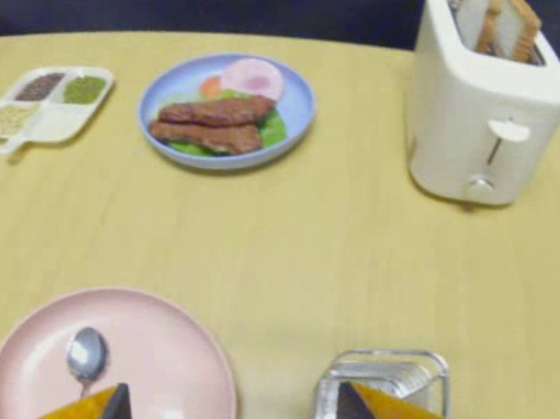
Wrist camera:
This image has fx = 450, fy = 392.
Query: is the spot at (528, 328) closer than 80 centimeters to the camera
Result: Yes
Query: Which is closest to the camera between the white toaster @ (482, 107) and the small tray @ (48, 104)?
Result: I'd say the white toaster.
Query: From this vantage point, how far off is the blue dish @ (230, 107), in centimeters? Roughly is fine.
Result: That's 48 centimeters.
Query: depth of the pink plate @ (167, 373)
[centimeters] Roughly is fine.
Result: 32 centimeters from the camera.
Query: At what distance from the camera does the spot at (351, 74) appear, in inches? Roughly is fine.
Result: I'd say 23 inches.
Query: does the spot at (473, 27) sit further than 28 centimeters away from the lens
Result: Yes
